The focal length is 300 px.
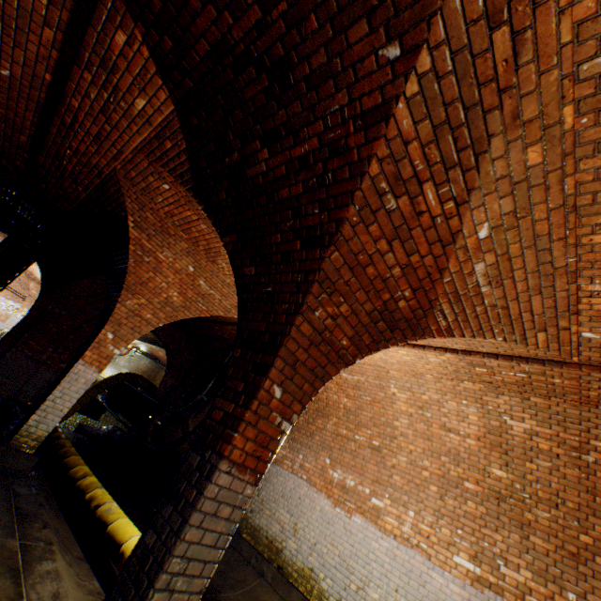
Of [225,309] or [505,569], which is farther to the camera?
[225,309]

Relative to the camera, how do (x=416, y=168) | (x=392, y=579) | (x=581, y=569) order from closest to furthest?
(x=416, y=168) < (x=581, y=569) < (x=392, y=579)

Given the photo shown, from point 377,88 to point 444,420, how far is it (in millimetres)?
5440

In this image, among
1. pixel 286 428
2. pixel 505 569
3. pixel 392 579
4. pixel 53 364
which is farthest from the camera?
pixel 53 364

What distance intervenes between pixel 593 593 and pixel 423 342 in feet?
12.5

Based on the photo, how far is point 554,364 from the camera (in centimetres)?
348

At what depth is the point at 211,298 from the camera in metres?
6.42

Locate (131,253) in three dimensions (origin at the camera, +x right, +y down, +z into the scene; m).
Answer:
(-3.14, -0.88, 5.60)

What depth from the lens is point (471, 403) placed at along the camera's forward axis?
197 inches

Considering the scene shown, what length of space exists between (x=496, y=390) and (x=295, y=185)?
4.36 metres

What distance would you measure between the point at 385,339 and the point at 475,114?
198cm

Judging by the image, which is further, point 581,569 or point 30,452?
point 30,452

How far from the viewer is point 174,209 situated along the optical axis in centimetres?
469

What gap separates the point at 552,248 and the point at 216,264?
4816mm

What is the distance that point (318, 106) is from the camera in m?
2.17

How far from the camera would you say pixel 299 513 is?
6.68 meters

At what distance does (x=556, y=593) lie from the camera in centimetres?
410

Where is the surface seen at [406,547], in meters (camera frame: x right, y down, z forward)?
(1.86, 4.34, 5.29)

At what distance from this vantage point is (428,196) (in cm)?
223

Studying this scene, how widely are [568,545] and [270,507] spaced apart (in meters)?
5.52

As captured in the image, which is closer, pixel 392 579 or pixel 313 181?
pixel 313 181

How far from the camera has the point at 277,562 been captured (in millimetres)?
6289

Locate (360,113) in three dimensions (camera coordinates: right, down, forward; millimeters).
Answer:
(397, -1248, 2002)
